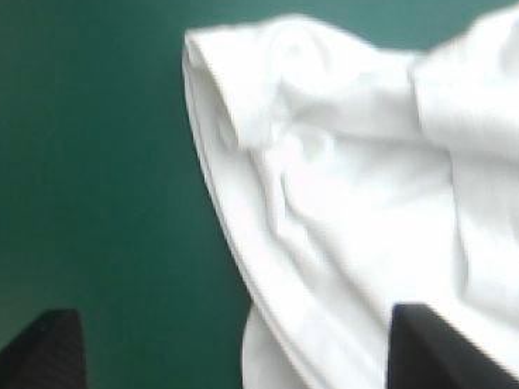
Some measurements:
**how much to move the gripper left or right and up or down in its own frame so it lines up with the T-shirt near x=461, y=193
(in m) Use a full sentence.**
The sideways and vertical offset from the gripper's axis to the T-shirt near x=461, y=193 is 0.105 m right and 0.049 m down.

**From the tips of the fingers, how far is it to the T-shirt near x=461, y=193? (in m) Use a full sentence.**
The gap from the gripper tips to the T-shirt near x=461, y=193 is around 0.224 m.

